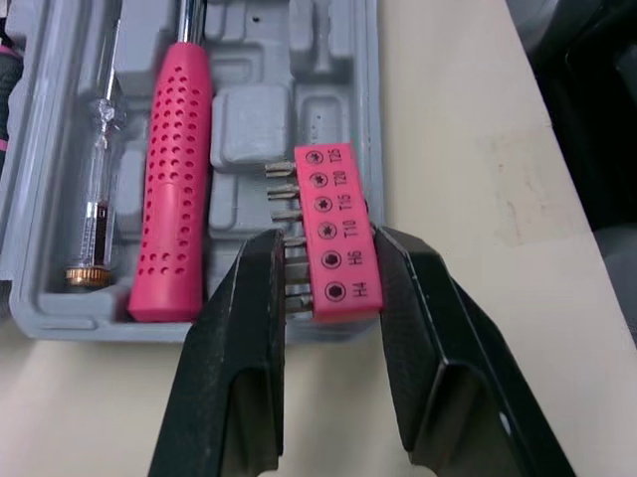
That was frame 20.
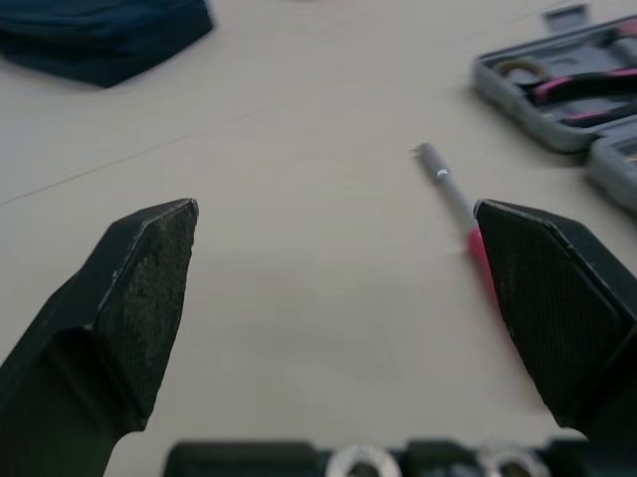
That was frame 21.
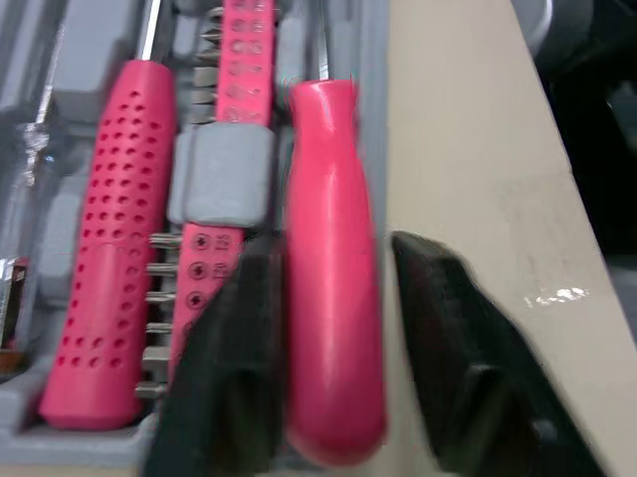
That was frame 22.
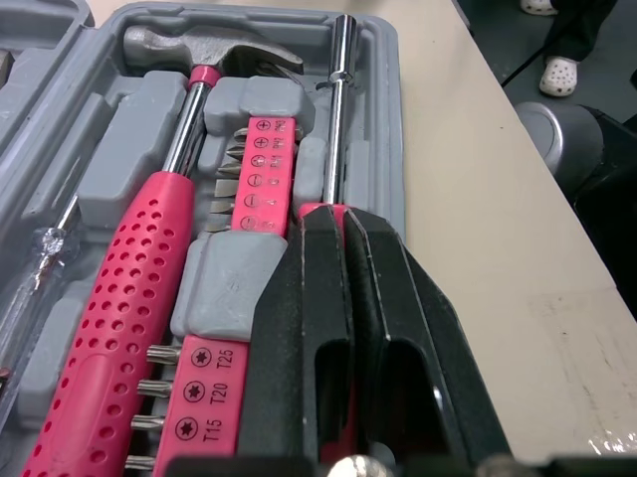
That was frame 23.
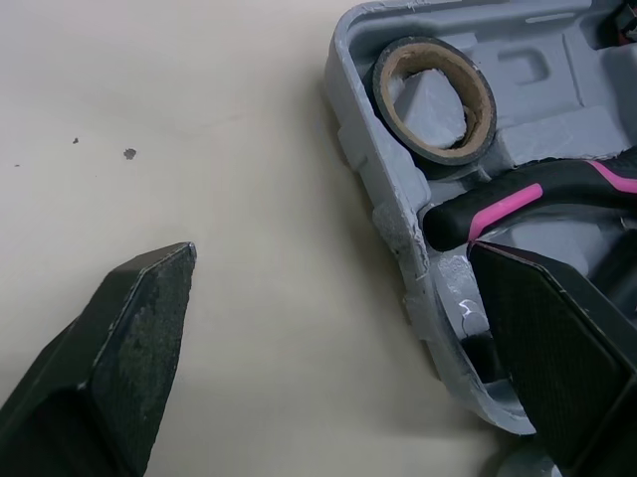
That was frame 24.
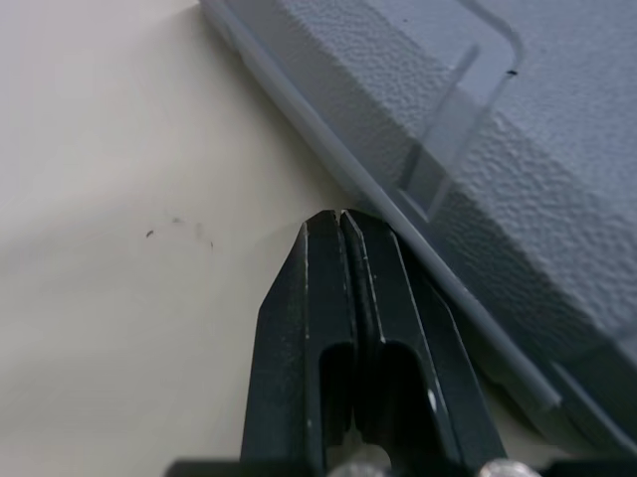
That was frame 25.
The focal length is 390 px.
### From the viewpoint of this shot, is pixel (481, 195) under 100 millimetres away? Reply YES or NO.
YES.

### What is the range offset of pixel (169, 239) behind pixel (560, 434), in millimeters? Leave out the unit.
38

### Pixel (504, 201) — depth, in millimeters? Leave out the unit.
60

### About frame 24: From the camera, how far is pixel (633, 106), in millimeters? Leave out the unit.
140

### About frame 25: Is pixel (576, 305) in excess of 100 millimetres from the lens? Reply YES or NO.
NO.

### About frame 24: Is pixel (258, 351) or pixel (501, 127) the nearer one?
pixel (258, 351)

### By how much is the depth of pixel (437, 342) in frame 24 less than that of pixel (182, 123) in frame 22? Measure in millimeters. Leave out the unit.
22

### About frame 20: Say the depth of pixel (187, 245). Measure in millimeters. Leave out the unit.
125

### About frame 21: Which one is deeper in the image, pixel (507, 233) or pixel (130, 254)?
pixel (507, 233)

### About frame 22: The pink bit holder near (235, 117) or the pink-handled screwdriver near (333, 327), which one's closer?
pink-handled screwdriver

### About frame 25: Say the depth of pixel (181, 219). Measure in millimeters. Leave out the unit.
106

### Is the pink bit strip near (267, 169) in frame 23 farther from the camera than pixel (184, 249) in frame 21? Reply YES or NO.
YES.

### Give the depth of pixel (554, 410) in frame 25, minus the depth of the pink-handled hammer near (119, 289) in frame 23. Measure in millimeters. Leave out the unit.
-33

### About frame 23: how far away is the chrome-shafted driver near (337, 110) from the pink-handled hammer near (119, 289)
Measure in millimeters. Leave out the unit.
87

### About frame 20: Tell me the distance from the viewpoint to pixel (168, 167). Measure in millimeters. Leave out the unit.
129

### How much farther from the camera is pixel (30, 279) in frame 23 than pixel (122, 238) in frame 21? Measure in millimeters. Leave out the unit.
40

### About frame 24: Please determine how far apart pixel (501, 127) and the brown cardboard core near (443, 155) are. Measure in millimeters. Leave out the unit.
32

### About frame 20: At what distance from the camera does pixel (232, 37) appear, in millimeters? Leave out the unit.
151

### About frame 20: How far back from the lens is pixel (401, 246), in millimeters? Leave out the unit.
80

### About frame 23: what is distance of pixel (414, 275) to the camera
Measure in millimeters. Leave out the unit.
69

